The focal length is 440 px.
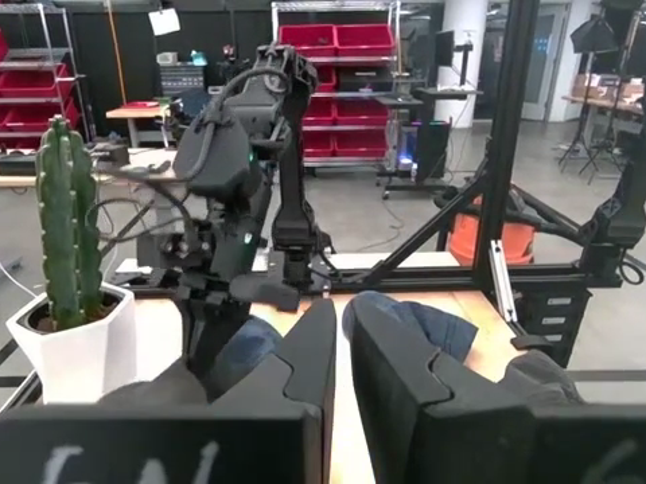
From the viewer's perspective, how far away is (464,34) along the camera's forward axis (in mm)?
3927

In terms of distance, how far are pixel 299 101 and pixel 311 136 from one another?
12.805 feet

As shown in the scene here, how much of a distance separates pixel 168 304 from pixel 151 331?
8.4 cm

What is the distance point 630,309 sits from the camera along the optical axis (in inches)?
95.80

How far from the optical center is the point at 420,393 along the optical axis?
6.3cm

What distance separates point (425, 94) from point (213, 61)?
2123mm

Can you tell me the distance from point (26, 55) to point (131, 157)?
9.527 ft

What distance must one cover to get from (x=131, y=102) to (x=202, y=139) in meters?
4.56

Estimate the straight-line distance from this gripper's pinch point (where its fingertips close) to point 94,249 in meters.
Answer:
0.50

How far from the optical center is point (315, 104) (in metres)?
4.33

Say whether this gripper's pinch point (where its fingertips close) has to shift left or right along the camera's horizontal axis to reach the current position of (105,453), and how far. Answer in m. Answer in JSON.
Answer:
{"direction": "left", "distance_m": 0.023}

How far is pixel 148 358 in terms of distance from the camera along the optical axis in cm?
67.7

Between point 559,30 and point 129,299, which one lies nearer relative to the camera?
point 129,299

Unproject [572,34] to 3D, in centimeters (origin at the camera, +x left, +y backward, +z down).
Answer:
(-263.0, -469.6, -219.6)

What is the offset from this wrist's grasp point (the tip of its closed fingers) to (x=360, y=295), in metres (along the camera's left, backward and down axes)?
(-0.059, -0.665, 0.074)

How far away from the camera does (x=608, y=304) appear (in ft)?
8.16

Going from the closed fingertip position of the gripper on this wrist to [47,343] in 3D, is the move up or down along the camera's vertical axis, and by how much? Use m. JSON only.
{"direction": "down", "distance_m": 0.096}

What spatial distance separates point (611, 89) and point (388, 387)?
5699mm

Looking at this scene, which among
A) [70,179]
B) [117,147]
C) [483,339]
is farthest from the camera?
[117,147]

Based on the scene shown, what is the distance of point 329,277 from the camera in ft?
2.85

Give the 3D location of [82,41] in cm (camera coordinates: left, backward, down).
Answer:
(233.3, -410.6, -195.4)

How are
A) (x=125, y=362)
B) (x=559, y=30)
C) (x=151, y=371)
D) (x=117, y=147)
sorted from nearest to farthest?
1. (x=125, y=362)
2. (x=151, y=371)
3. (x=117, y=147)
4. (x=559, y=30)

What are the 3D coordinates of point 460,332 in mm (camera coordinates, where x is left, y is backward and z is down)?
(-208, -667, 138)

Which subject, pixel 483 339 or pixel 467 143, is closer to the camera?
pixel 483 339

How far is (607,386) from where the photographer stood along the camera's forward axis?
188.5cm

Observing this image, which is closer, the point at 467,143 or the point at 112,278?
the point at 112,278

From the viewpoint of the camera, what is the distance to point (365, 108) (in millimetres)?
4379
